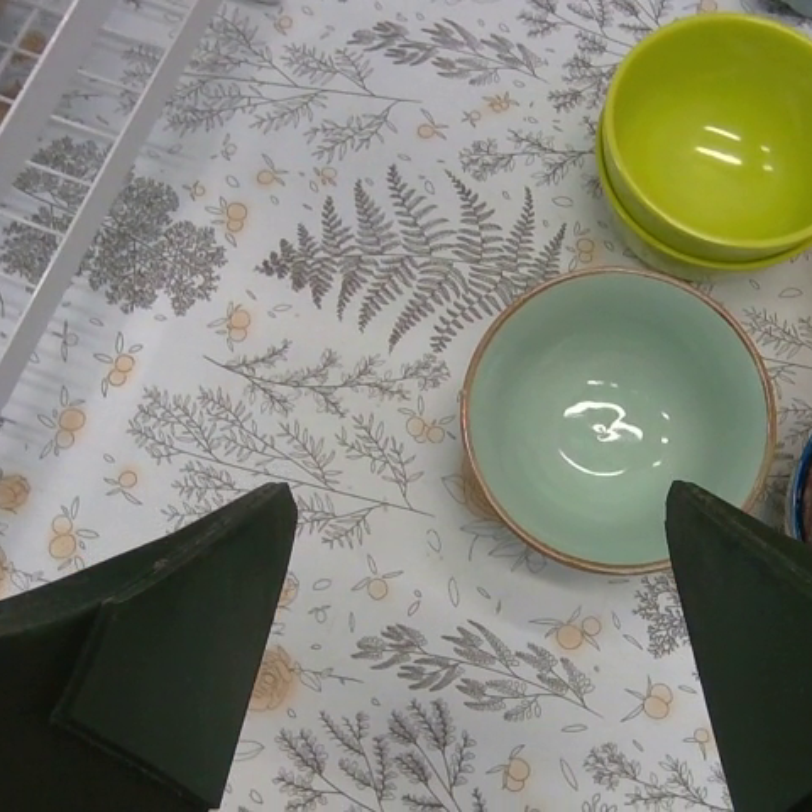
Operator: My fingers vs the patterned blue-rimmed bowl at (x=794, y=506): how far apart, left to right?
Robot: 118 mm right
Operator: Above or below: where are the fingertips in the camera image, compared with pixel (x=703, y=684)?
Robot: above
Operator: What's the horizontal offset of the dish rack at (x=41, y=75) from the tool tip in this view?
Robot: 162 mm left
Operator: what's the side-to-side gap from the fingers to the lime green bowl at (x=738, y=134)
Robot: 119 mm right
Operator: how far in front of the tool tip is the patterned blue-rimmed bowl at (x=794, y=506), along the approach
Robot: 53 mm
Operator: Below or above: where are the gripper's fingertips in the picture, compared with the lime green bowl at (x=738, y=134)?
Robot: below
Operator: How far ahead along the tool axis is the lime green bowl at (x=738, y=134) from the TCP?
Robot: 217 mm
